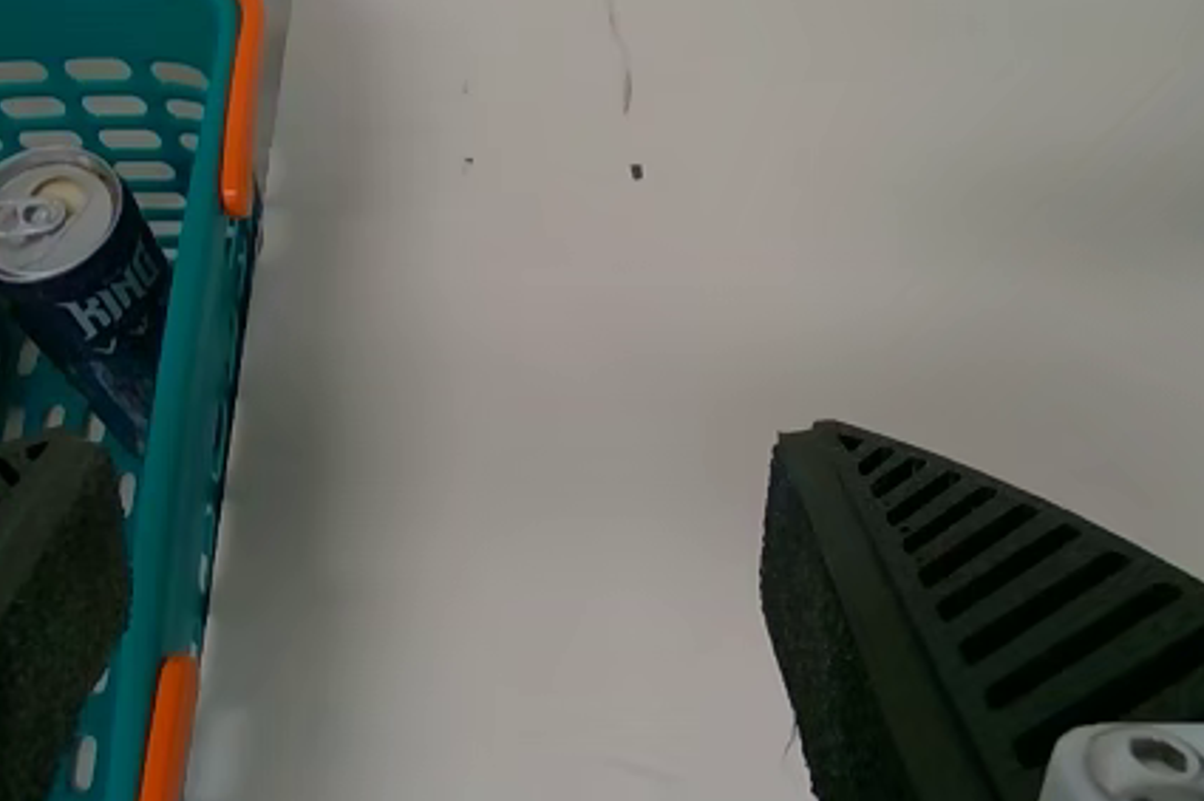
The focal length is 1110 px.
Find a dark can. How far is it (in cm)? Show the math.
Location: (55, 233)
Edge pixels: (33, 336), (155, 239)
Size in the image = √((155 - 33)² + (336 - 239)²) = 156 px
Physical size ≈ 5.3 cm
Depth = focal length · physical size / size in the image = 1110 · 5.3 / 156 = 37.7 cm
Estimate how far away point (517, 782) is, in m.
0.294
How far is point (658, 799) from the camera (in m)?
0.291
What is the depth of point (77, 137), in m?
0.448
